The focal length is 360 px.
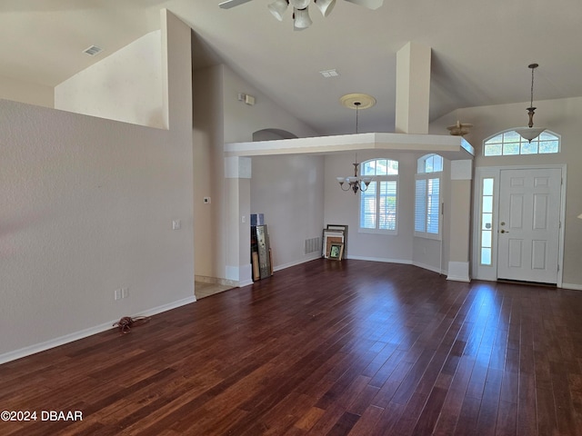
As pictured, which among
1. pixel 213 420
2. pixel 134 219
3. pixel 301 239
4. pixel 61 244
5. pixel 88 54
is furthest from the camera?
pixel 301 239

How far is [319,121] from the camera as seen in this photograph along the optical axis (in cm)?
798

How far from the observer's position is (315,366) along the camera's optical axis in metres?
3.24

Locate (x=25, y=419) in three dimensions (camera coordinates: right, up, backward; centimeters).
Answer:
(-181, -137, -246)

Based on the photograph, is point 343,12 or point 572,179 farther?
point 572,179

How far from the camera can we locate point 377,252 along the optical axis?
8797 mm

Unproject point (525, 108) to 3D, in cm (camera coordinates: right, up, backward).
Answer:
(405, 189, -623)

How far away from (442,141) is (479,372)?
2.97m

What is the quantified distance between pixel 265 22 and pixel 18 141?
10.4ft

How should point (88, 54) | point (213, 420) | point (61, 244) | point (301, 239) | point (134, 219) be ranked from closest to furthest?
point (213, 420), point (61, 244), point (134, 219), point (88, 54), point (301, 239)

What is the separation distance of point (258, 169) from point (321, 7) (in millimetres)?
4523

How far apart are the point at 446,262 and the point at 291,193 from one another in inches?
137

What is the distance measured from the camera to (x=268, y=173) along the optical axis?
729 cm

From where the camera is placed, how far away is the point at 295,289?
19.7 feet

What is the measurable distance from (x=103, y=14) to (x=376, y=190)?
21.0ft

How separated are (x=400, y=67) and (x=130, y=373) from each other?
4.85 m

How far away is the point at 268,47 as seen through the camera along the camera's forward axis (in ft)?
17.3

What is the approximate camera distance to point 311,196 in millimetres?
8781

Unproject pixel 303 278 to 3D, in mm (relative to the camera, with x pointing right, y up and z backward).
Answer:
(233, -1149, -6855)

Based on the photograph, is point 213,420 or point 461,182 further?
point 461,182

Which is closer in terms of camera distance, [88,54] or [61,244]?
[61,244]

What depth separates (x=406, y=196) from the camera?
8.32 metres

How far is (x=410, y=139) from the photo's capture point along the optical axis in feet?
15.6
